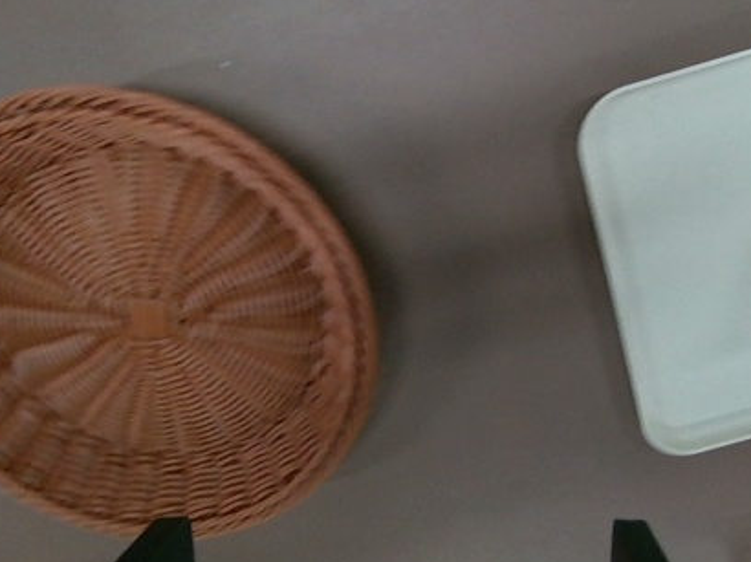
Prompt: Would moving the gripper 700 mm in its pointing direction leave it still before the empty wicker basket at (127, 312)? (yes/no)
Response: No

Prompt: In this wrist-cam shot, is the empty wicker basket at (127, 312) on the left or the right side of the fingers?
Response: Left

